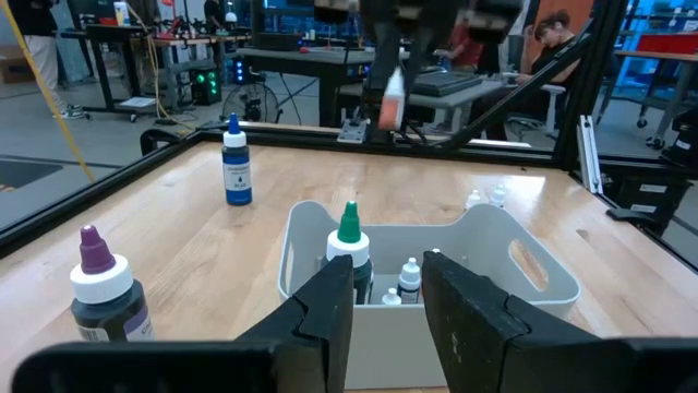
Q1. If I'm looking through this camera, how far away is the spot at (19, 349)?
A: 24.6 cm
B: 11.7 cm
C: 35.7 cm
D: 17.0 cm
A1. A

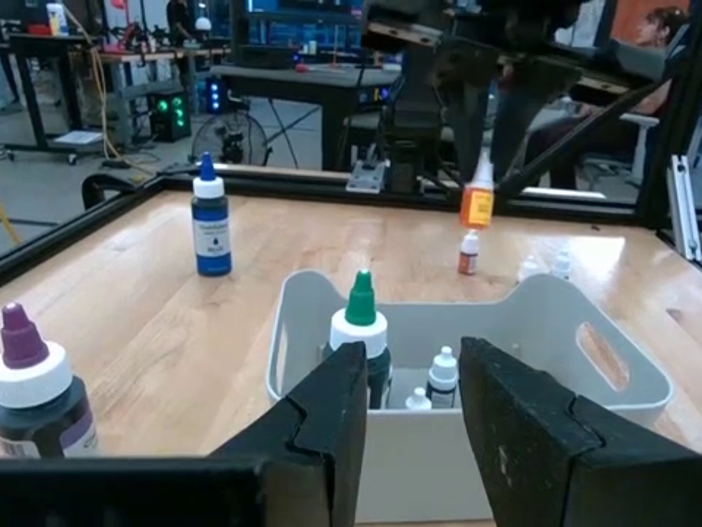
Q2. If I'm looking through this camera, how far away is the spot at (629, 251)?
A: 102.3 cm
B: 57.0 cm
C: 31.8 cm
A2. B

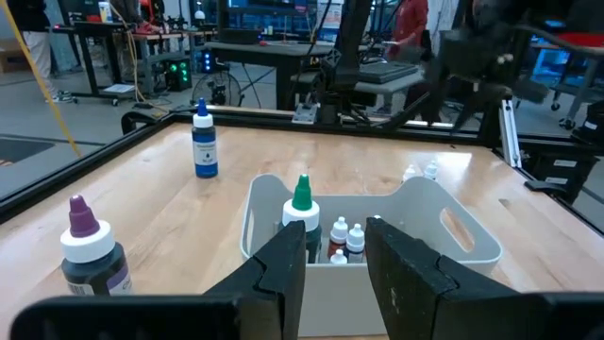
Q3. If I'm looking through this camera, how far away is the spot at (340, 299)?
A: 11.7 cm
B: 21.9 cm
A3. B

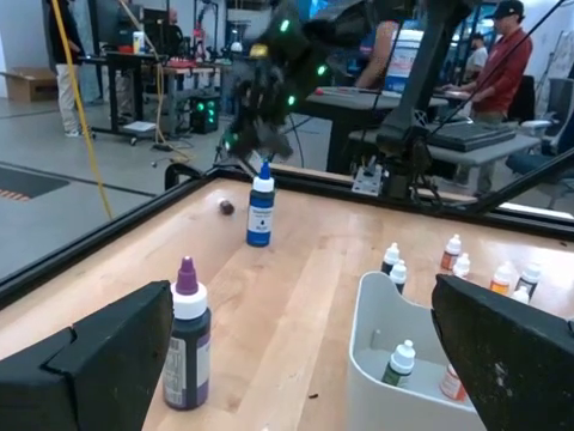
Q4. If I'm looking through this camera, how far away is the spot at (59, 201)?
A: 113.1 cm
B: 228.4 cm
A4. B

